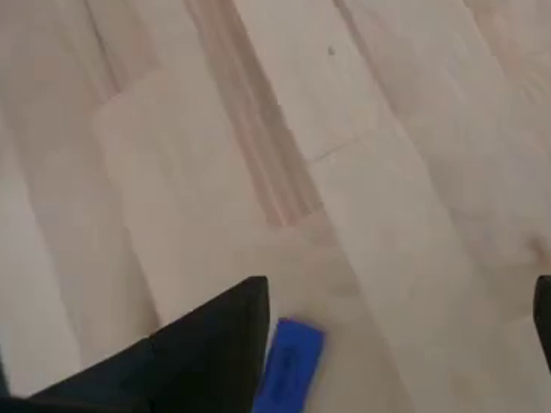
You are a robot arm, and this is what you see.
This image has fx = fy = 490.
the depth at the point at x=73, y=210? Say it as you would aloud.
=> Twenty-six centimetres
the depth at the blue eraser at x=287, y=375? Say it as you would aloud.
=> Twenty-one centimetres
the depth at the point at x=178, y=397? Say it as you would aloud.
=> Seven centimetres
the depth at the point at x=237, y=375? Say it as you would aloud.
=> Nine centimetres
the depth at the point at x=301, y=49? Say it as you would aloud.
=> Twenty-three centimetres
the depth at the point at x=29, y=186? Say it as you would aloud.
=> Twenty-eight centimetres
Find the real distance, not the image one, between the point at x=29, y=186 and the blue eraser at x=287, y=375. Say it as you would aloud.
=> Seventeen centimetres
